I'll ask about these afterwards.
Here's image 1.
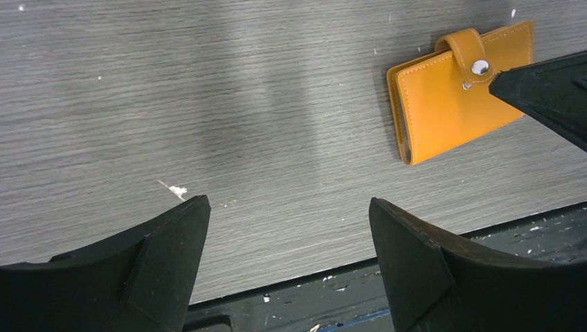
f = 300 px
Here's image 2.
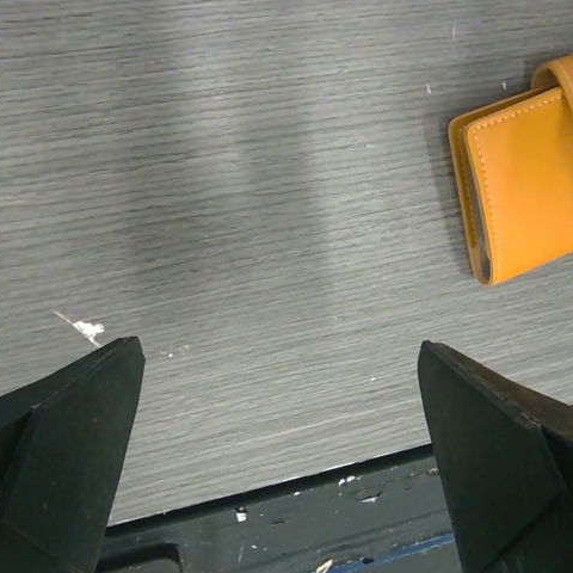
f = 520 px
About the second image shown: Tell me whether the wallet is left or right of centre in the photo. Right
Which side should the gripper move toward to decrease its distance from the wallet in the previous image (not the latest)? Right
